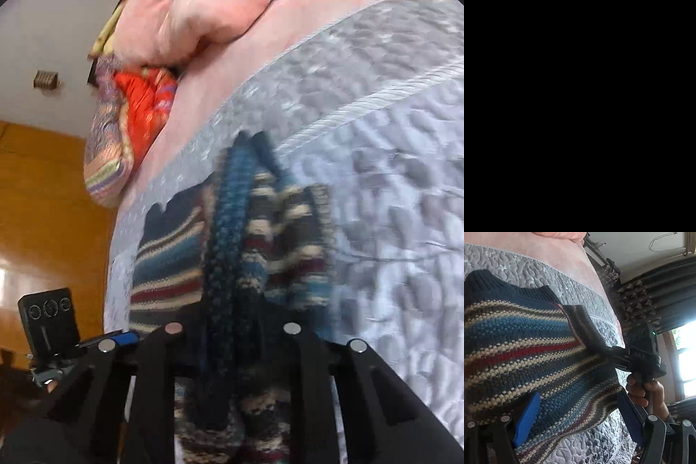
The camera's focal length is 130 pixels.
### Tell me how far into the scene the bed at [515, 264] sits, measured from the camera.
230 mm

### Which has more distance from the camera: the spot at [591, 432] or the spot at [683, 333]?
The spot at [683, 333]

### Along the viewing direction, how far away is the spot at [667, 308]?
1723 mm

